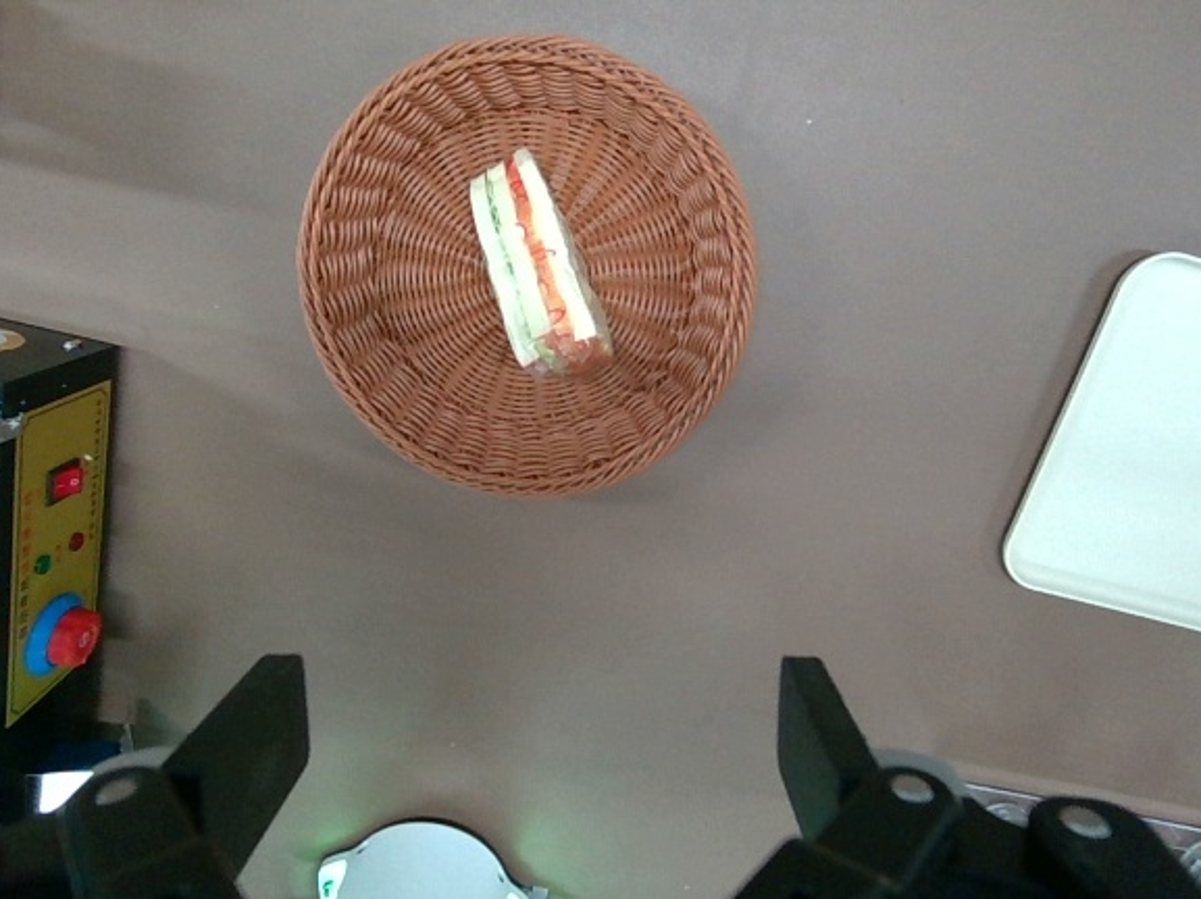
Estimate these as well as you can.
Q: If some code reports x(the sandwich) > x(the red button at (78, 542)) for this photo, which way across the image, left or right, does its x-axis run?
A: Right.
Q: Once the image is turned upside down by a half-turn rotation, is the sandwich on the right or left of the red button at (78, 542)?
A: Left.
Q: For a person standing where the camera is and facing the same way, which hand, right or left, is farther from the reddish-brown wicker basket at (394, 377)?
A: Right.
